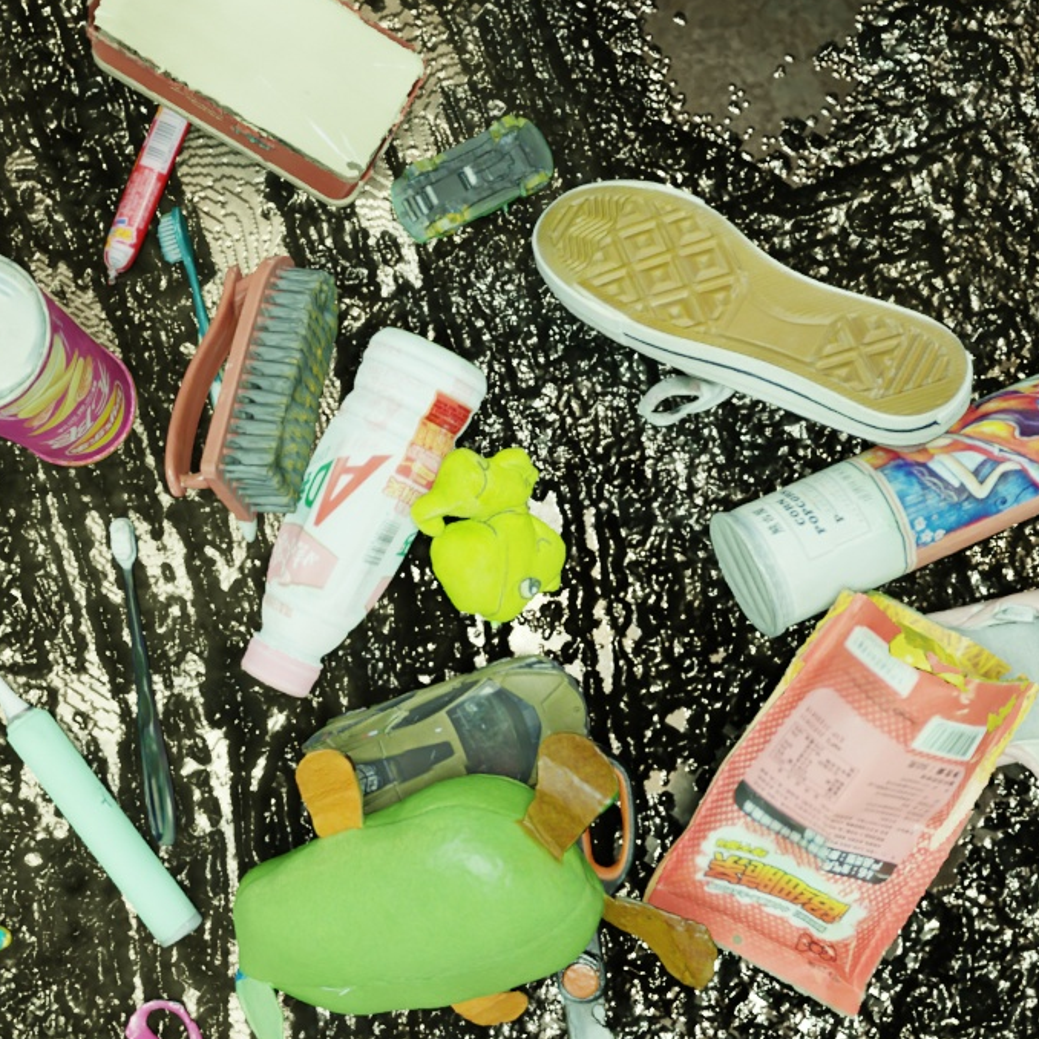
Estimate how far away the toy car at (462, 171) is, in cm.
77.0
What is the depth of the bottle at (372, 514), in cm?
74.8
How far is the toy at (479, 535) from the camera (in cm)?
74.2
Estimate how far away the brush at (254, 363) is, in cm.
74.3
